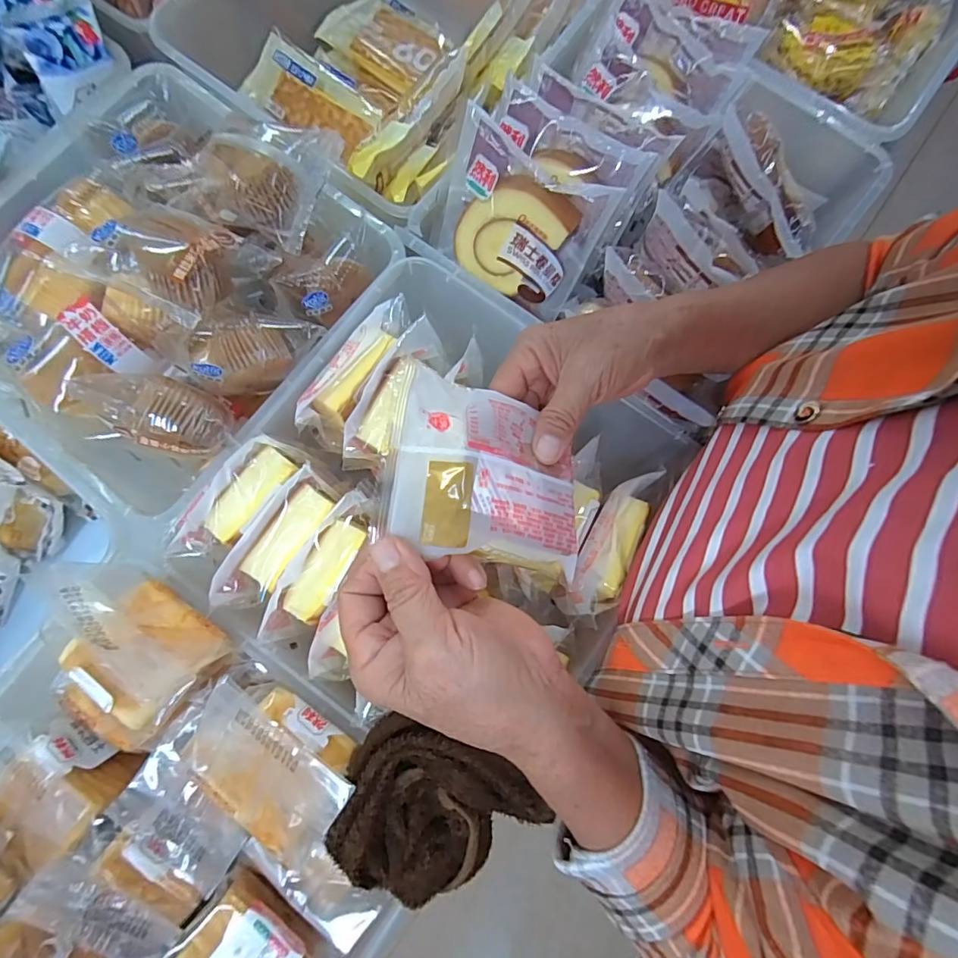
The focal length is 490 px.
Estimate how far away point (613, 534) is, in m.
0.312
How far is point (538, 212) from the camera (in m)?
0.355
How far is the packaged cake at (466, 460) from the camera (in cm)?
25.4
